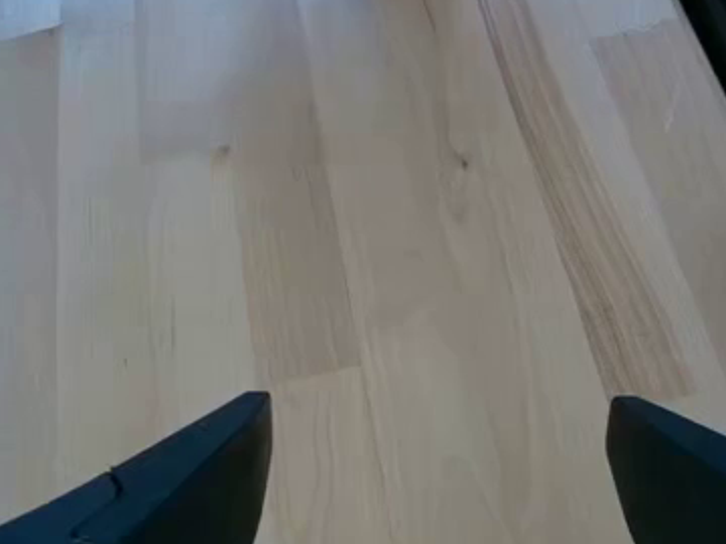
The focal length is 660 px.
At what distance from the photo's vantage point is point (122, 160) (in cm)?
34.7

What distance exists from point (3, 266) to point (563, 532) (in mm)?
291

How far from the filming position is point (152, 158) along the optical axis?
344 mm

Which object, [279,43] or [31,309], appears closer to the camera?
[31,309]

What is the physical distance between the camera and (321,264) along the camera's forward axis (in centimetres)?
30.2

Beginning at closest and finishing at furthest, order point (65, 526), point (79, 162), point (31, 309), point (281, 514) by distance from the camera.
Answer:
point (65, 526) → point (281, 514) → point (31, 309) → point (79, 162)

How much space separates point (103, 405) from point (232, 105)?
165 mm

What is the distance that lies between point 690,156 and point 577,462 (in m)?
0.149

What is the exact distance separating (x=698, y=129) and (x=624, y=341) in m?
0.110

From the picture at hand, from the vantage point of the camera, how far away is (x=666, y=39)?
322mm

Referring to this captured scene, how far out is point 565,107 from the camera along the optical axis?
31.5cm

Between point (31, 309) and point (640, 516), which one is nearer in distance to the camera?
point (640, 516)

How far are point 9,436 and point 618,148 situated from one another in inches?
12.09

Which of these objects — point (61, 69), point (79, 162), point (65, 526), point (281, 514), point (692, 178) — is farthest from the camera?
point (61, 69)

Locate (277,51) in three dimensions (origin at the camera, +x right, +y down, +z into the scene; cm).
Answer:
(-4.6, -11.9, 35.9)

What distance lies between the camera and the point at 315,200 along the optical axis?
0.317 metres

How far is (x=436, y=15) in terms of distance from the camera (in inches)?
13.84

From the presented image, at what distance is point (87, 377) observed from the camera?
0.298 m

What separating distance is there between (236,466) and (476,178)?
24.1 centimetres

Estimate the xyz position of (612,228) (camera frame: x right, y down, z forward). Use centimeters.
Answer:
(10.9, -1.9, 28.5)

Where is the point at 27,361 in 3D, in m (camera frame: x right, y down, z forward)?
(-0.158, 0.042, 0.307)

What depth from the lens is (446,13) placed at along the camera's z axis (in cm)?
35.1

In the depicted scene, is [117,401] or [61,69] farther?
[61,69]
